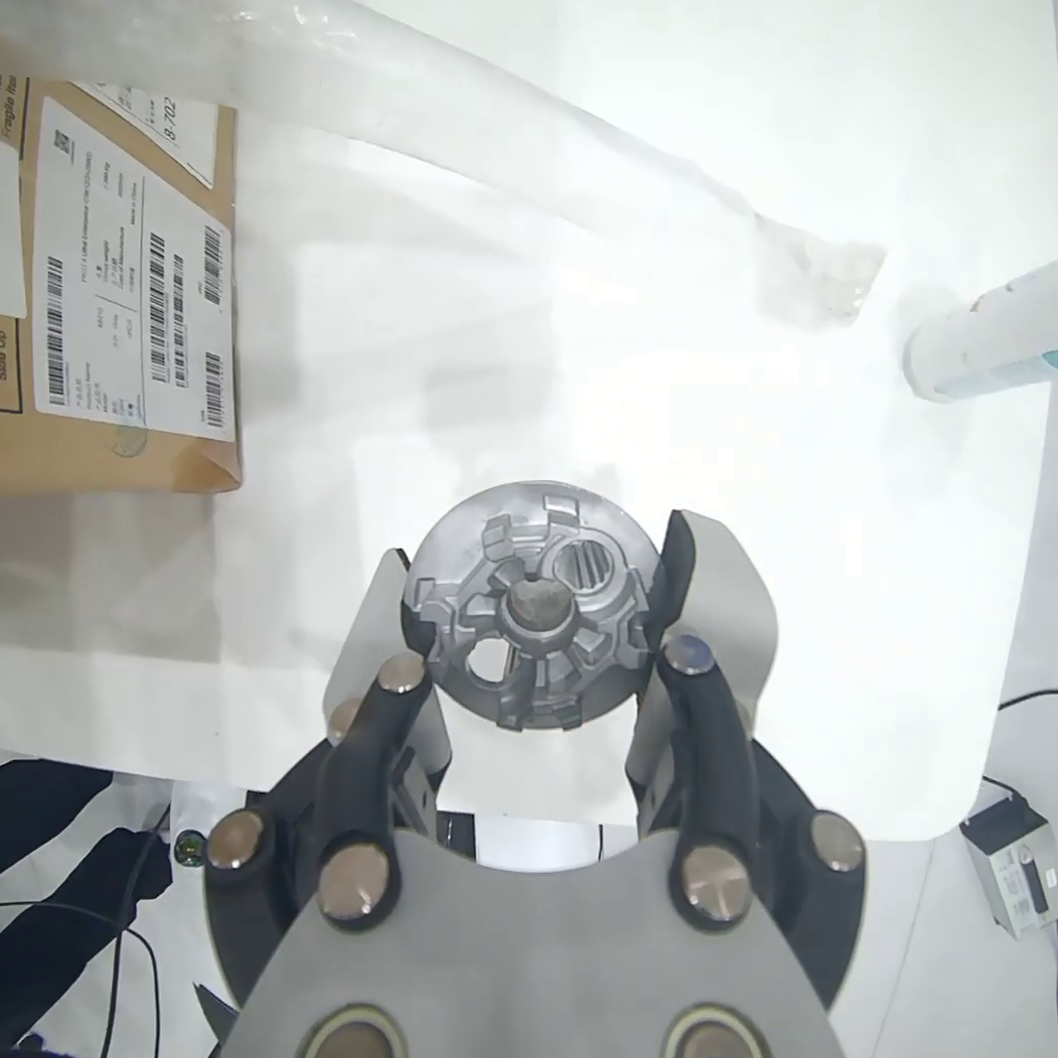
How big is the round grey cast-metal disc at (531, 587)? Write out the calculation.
Real size ≈ 5.4 cm
Endpoints: (512, 728), (546, 482)
Size in the image = √((546 - 512)² + (728 - 482)²) = 248 px
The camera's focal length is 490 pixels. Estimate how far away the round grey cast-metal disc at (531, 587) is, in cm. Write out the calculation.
Depth = focal length × real size / size in the image = 490 × 5.4 / 248 = 10.7 cm
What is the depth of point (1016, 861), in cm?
78.9
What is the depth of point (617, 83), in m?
0.207
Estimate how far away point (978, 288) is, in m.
0.206
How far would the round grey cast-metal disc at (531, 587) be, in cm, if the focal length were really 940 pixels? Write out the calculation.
Depth = focal length × real size / size in the image = 940 × 5.4 / 248 = 20.5 cm
